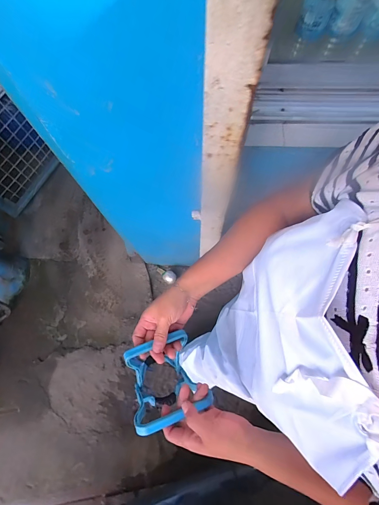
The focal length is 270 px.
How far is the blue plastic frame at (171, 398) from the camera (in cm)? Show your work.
Endpoints: (141, 344), (176, 424)
Physical span: about 14.7 cm
Span in the image = sqrt((176 - 141)^2 + (424 - 344)^2) = 87 px
Depth = focal length * physical span / span in the image = 270 * 14.7 / 87 = 45.6 cm
